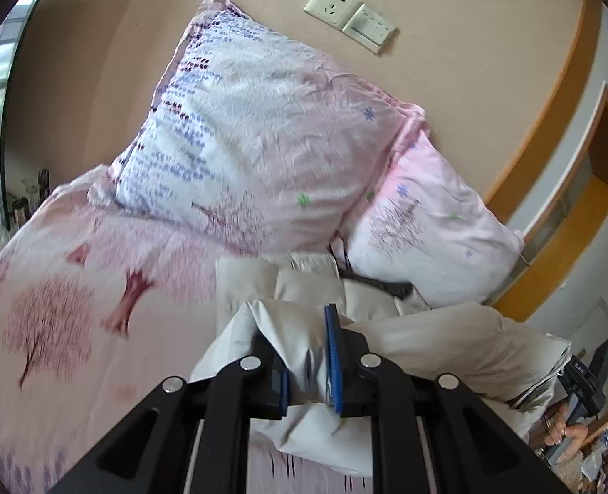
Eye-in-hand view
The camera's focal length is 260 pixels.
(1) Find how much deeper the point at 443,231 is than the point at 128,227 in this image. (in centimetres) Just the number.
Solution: 17.2
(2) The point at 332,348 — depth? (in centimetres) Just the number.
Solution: 8.6
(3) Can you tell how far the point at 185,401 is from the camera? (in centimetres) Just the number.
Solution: 6.0
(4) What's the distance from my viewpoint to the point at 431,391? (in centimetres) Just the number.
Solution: 6.6
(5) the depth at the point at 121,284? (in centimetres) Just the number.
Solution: 25.5
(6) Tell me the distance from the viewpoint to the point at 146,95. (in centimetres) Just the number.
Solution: 37.7
